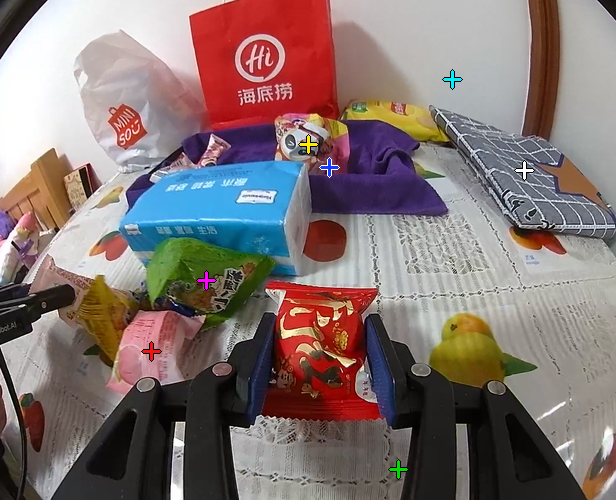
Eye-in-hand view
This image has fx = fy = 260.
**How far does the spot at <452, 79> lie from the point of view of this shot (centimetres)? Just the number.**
38.4

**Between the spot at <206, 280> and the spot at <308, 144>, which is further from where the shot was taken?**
spot at <308, 144>

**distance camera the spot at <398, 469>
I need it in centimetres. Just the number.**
8.6

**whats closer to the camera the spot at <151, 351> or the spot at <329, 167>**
spot at <151, 351>

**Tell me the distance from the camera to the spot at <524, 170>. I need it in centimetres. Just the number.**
26.2

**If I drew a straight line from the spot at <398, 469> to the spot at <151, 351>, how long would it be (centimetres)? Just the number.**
14.3

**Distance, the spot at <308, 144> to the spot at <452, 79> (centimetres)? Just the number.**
41.1

